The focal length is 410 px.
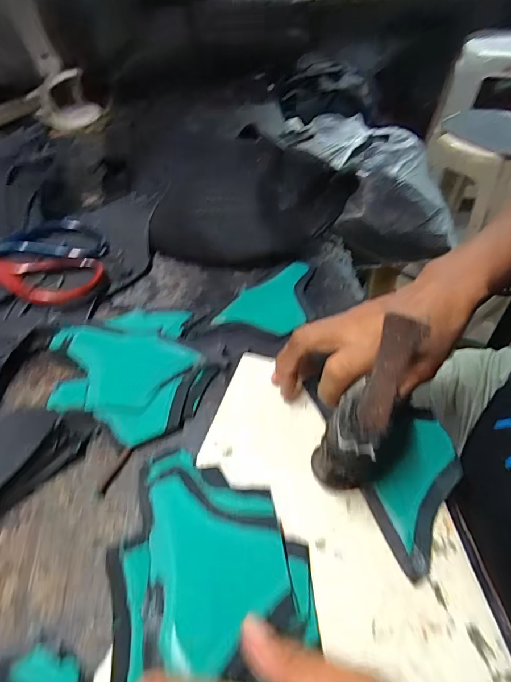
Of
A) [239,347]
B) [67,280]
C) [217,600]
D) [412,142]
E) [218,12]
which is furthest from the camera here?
[412,142]

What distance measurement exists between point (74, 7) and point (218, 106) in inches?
10.35

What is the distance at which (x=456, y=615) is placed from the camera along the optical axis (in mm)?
240

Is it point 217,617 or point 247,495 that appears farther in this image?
point 247,495

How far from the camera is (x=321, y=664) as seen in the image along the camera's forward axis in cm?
19.4

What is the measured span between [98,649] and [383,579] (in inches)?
6.71

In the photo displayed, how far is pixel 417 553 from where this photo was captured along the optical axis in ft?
0.831

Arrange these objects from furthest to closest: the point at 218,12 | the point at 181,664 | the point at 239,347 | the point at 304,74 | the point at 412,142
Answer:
the point at 304,74, the point at 412,142, the point at 218,12, the point at 239,347, the point at 181,664

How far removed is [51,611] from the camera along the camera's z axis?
0.913ft

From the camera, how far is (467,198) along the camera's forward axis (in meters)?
1.520

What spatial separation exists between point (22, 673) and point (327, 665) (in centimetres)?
18.0

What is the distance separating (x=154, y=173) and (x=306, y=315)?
250mm

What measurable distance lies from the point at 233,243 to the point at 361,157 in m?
0.537

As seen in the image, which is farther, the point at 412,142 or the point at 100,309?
the point at 412,142

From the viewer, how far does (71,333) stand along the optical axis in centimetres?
39.2

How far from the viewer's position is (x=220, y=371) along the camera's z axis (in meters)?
0.366

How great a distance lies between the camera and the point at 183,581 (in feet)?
0.806

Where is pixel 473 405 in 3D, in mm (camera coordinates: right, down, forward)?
(208, 60, 395)

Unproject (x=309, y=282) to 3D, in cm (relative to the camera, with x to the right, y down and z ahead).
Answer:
(5.8, -6.4, 43.1)

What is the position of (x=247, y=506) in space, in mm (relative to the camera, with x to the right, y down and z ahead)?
(-5, 103, 274)

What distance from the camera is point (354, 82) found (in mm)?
1145

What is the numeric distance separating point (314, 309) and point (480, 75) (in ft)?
4.386
